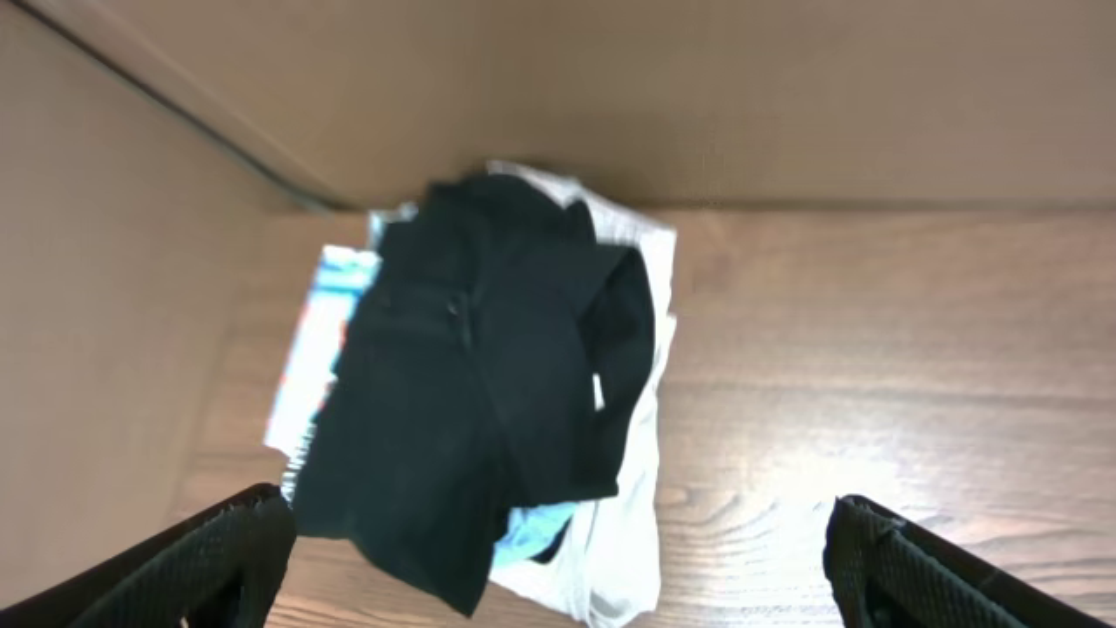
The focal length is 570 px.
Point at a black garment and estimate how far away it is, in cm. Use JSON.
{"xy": [506, 311], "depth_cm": 32.3}
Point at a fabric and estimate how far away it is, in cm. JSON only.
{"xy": [598, 581], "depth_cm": 40.8}
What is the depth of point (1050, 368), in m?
0.429
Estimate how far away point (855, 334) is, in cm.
46.6
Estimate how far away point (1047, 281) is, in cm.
45.1
